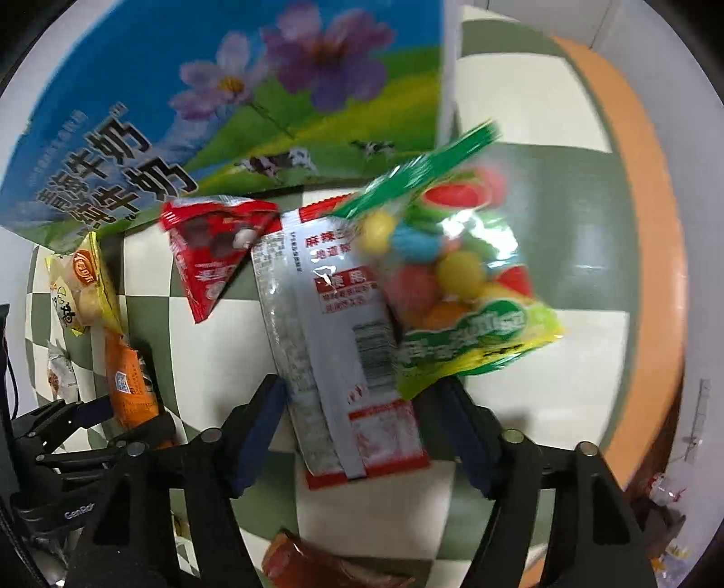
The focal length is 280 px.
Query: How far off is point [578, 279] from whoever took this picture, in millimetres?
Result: roughly 94 mm
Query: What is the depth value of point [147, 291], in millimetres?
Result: roughly 151 mm
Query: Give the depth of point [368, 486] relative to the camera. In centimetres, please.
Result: roughly 11.4 cm
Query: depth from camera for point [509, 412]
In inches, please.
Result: roughly 4.0 in
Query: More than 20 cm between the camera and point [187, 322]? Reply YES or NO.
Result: NO
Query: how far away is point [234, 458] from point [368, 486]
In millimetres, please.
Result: roughly 77 mm
